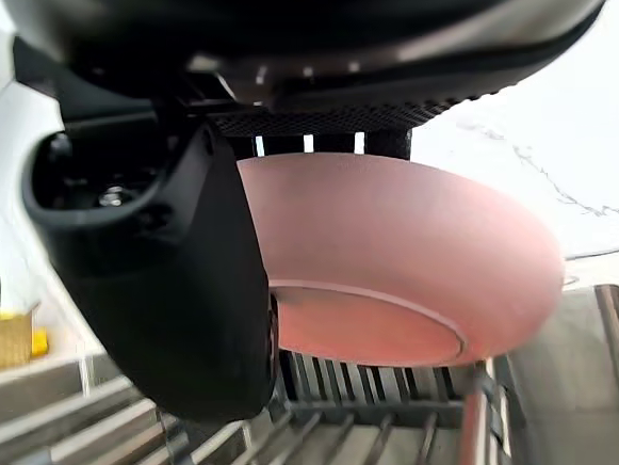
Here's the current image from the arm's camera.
Query: Say the depth of the point at (346, 118). Report lengths in cm.
Result: 8.2
Query: What's nearer the camera in this picture, the point at (141, 269) or the point at (257, 357)?
Result: point at (141, 269)
Query: Find the distance between the point at (474, 96) and the camera. Report lengths in cm.
Result: 6.3
